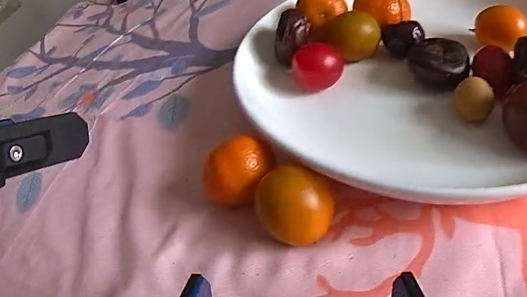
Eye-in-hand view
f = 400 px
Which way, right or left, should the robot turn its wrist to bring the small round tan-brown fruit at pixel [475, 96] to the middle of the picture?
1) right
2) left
1
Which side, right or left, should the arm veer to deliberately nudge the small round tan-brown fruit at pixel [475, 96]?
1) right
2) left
1
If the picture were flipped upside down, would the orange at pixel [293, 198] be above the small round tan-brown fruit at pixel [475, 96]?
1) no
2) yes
2
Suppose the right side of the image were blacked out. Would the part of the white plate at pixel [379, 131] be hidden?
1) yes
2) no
1
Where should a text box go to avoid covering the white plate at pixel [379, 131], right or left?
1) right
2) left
2
